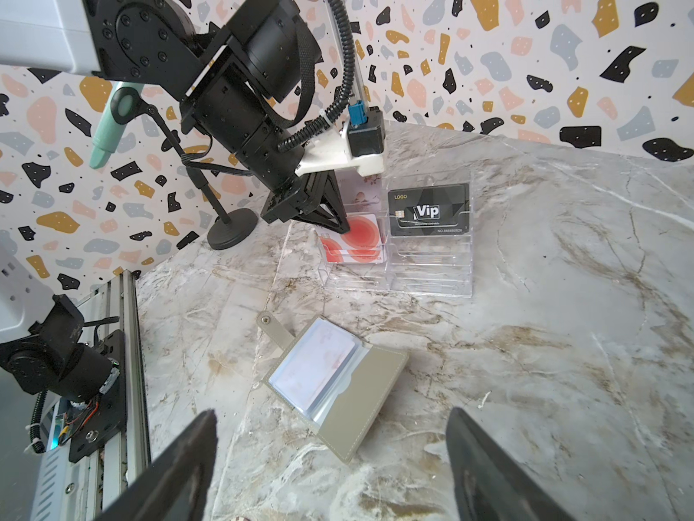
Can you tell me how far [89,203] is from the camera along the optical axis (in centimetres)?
58.0

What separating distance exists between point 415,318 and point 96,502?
0.408 m

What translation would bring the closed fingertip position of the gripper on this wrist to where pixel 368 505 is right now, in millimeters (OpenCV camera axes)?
(22, 140, 150)

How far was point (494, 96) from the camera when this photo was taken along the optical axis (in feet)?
1.795

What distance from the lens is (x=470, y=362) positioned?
0.299m

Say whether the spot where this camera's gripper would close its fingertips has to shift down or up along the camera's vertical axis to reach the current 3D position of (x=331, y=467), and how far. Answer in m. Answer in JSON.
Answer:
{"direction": "down", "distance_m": 0.129}

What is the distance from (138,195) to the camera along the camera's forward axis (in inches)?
24.59

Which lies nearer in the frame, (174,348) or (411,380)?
(411,380)

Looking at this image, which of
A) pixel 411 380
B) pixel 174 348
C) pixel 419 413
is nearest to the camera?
pixel 419 413

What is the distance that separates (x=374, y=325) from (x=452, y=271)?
0.119 m

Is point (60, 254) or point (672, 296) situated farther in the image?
point (60, 254)

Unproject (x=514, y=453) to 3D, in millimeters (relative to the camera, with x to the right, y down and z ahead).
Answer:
(133, 144, 242)

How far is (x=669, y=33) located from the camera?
0.357 metres

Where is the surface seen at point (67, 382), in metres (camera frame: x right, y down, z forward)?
(-0.372, 0.151, 0.369)

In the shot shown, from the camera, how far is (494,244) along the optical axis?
0.389 meters

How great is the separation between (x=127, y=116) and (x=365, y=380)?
514 mm

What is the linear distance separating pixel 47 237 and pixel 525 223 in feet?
2.830

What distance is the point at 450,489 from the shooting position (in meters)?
0.238

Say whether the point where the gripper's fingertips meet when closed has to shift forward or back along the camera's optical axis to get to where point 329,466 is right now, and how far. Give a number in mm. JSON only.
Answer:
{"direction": "forward", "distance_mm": 177}

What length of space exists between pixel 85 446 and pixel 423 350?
43.5 centimetres

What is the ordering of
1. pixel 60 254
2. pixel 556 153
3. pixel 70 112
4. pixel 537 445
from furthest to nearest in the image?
pixel 60 254 > pixel 70 112 > pixel 556 153 > pixel 537 445

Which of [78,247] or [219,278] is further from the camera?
[78,247]

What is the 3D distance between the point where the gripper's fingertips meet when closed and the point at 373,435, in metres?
0.214

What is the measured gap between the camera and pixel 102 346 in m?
0.466

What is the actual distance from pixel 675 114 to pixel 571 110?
114 millimetres

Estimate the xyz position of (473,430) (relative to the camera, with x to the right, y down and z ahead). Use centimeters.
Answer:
(3.5, 4.4, 8.4)

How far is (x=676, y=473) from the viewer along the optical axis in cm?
21.1
